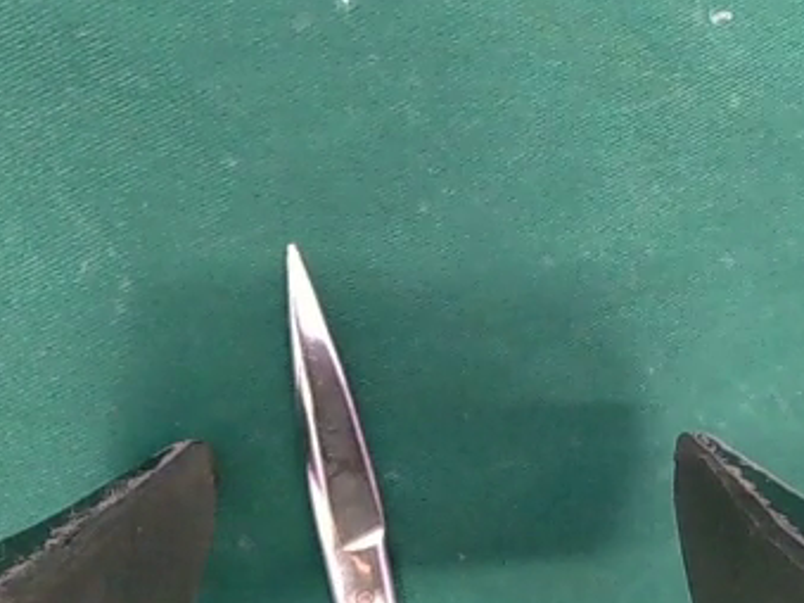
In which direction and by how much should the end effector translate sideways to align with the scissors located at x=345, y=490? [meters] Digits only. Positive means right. -0.017
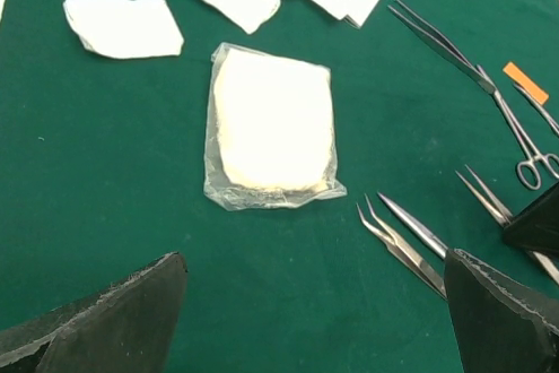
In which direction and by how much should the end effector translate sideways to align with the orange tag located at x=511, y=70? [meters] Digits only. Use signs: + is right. 0.197
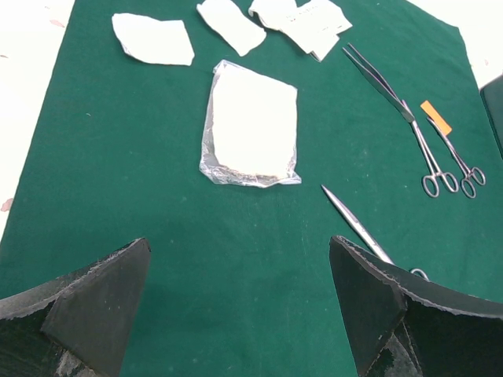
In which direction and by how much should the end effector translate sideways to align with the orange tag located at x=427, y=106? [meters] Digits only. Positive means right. 0.259
